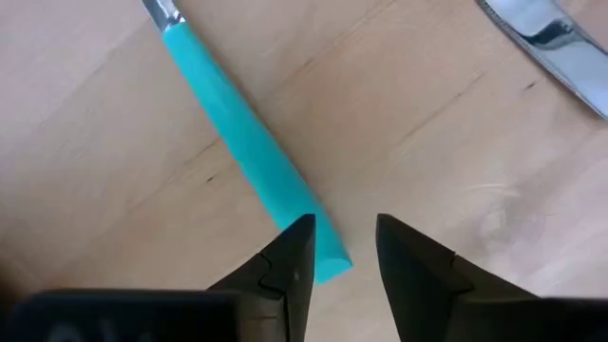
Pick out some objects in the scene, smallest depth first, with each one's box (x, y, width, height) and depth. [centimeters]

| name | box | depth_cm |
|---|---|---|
| silver metal utensil | [477, 0, 131, 120] | 11.6 |
| turquoise handled utensil | [143, 0, 209, 283] | 11.9 |

